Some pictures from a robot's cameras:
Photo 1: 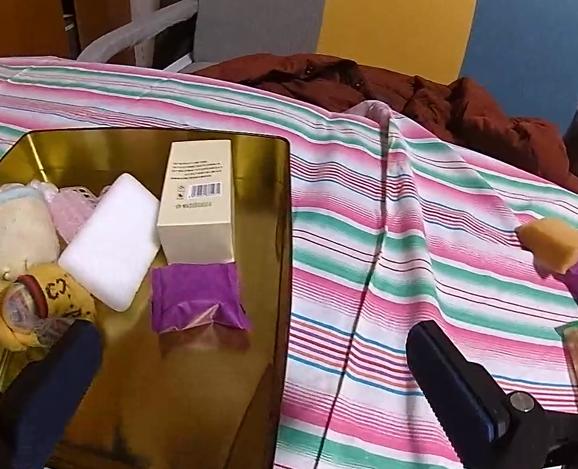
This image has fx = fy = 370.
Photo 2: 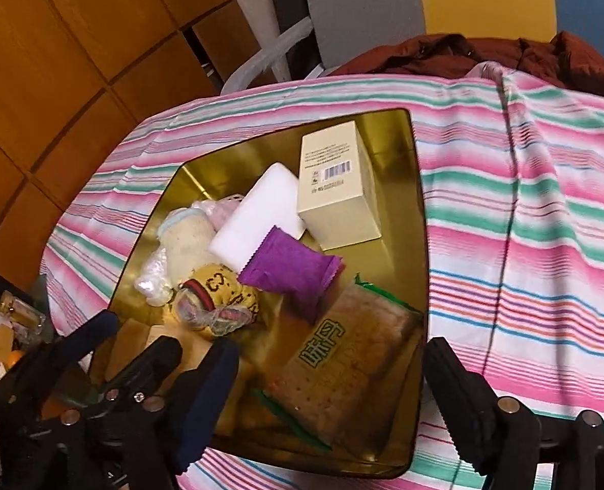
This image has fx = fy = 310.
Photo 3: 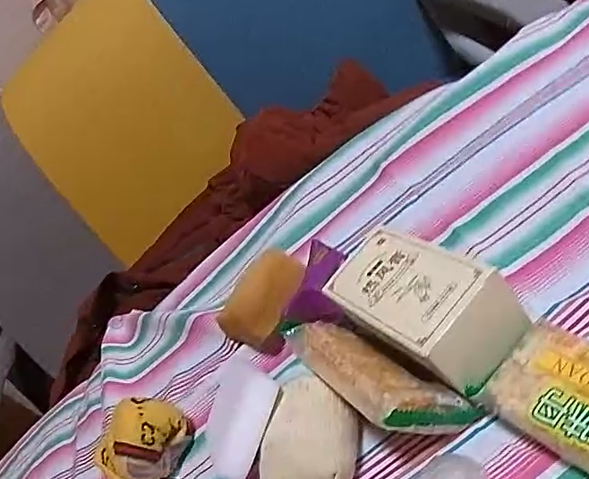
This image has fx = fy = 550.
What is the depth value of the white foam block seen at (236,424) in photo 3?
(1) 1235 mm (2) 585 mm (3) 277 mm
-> 3
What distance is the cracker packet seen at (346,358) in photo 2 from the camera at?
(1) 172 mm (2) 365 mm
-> 1
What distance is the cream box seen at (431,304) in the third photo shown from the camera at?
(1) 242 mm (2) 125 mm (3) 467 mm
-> 1
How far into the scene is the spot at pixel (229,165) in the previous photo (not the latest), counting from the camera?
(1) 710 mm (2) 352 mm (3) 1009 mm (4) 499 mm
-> 2
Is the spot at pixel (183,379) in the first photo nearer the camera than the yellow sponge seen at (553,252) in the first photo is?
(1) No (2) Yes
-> 2
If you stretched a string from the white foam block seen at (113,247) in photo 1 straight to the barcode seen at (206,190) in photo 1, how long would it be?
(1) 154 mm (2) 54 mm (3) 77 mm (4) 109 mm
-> 3
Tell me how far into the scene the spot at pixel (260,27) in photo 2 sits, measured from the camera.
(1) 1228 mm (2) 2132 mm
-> 1
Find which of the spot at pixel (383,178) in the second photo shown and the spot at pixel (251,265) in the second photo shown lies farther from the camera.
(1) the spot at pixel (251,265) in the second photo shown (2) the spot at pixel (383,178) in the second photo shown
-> 2
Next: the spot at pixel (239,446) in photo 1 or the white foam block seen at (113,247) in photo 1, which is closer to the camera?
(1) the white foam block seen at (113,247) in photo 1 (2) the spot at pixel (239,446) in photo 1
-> 2
